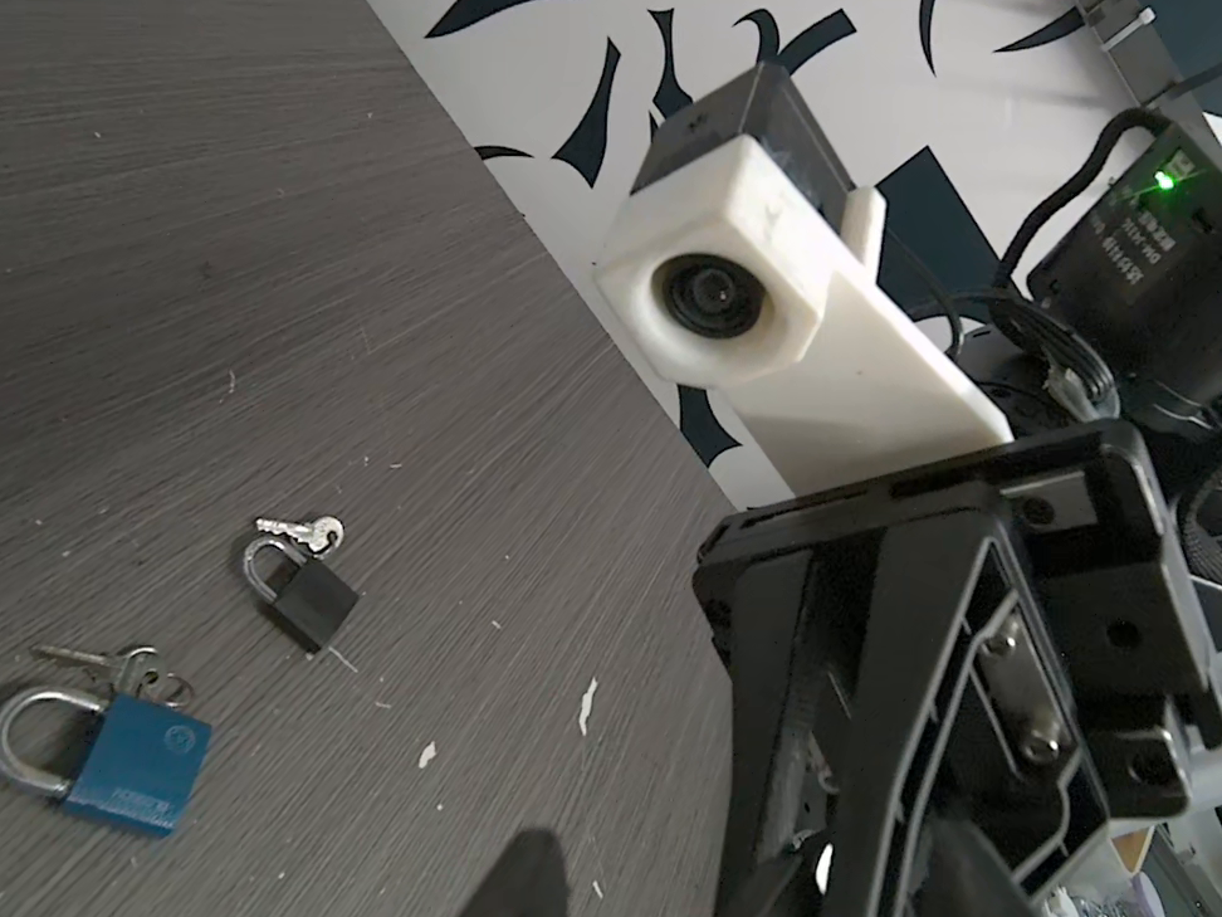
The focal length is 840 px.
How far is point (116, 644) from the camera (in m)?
0.314
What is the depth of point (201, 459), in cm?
37.5
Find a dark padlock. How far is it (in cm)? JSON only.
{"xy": [311, 599], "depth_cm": 37.3}
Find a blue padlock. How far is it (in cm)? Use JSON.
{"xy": [135, 783], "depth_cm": 28.6}
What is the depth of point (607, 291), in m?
0.146
